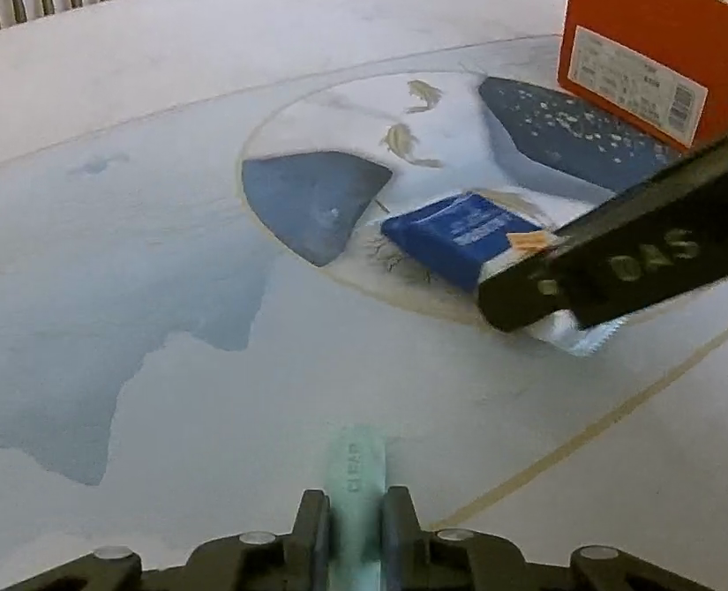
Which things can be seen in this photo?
A pale green object in a gripper, a blue and white packet, a dark bar with raised letters, and an orange-red box with a white label.
Which one is more distant from the lens: the orange box located at x=651, y=33 or pixel x=202, y=268?
the orange box located at x=651, y=33
Which has the larger depth value, pixel x=601, y=579 or pixel x=108, y=490?
pixel x=108, y=490
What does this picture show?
A gripper holds a pale green object above a pale patterned surface, with a blue and white packet, a dark bar and an orange-red box nearby.
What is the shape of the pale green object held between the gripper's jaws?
It is long and narrow, with a rounded end.
